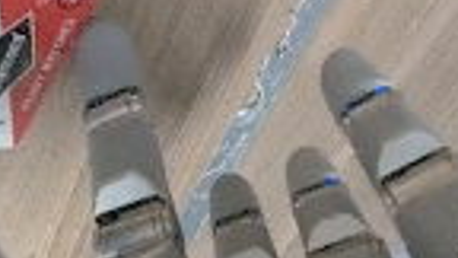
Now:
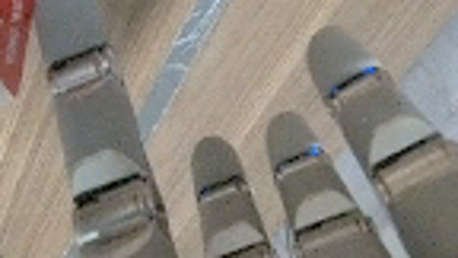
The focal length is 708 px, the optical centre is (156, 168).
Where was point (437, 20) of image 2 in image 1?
out of view
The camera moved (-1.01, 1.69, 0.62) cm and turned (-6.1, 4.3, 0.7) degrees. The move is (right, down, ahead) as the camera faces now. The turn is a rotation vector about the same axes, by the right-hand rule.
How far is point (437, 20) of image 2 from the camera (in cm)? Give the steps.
Match in image 1: out of view, so can't triangulate
Depth by eye ≈ 45.6 cm
